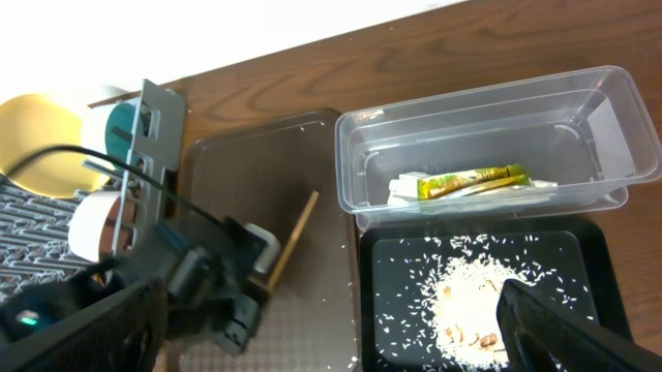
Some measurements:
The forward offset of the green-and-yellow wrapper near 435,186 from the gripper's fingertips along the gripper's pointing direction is 318 mm.
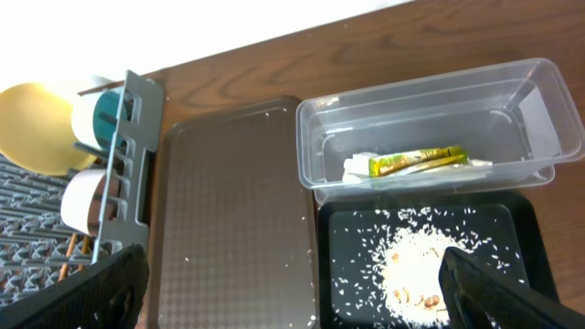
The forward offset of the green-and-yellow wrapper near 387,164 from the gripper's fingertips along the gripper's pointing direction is 316 mm.
